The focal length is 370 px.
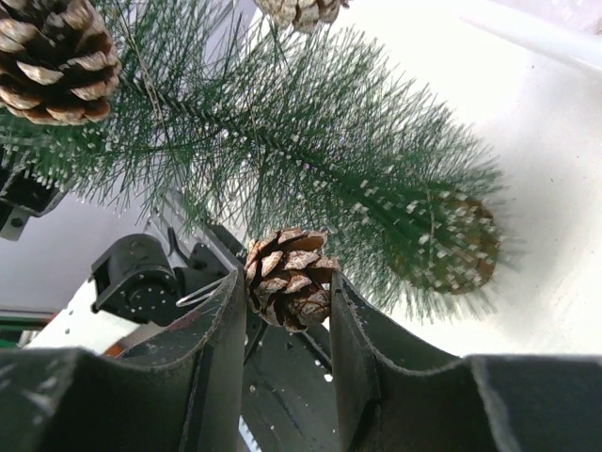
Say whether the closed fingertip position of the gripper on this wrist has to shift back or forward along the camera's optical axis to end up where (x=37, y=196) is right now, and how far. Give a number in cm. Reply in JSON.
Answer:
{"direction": "forward", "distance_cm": 6.1}

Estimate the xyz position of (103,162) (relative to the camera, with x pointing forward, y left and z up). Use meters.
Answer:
(0.175, 0.094, 0.032)

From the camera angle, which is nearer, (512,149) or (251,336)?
(512,149)

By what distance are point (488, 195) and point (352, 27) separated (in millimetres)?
261

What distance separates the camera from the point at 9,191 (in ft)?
0.667

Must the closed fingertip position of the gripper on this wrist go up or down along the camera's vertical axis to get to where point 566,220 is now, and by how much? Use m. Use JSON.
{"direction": "up", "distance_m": 0.025}

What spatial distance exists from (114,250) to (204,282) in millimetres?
105

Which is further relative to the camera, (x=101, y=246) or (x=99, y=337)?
(x=101, y=246)

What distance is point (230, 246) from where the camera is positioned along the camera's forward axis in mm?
491

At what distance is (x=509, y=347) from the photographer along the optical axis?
0.774ft

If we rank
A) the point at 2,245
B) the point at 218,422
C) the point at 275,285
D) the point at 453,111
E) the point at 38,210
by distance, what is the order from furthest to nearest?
the point at 2,245, the point at 453,111, the point at 38,210, the point at 275,285, the point at 218,422

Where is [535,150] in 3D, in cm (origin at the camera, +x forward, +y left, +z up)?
(25.0, -16.1, 5.4)

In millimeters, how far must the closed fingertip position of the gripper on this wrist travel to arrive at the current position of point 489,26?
158

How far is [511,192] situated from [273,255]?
19.9cm

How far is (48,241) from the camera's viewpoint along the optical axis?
624 millimetres

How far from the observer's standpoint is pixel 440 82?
315mm

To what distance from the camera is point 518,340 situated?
0.765 feet

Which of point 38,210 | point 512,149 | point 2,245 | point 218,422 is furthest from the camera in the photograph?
point 2,245

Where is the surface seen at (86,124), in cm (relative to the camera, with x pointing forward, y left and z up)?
(16.3, 9.6, 4.6)

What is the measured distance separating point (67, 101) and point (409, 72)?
294 millimetres

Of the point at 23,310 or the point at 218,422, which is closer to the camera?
the point at 218,422

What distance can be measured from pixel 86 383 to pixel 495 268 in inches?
10.49

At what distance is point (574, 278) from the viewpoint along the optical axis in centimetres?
21.9

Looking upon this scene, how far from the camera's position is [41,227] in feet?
1.994

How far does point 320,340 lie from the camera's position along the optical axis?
0.348 m

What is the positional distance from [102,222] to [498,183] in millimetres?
640

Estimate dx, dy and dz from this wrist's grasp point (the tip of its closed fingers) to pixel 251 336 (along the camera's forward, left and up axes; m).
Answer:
(0.261, 0.051, -0.099)
